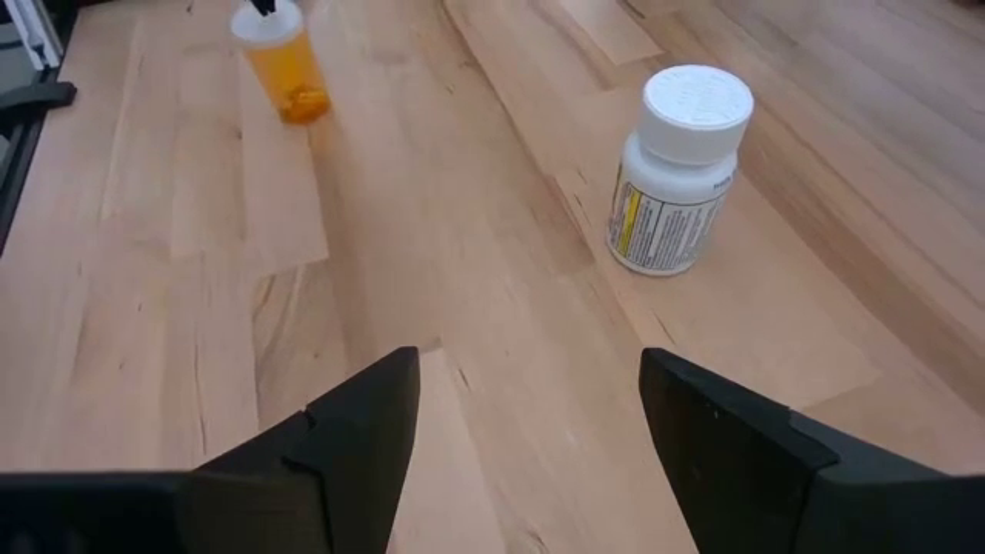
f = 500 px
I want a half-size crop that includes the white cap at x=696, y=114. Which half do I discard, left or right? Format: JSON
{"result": "left"}

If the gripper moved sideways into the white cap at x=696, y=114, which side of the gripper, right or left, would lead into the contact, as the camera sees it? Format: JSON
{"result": "right"}

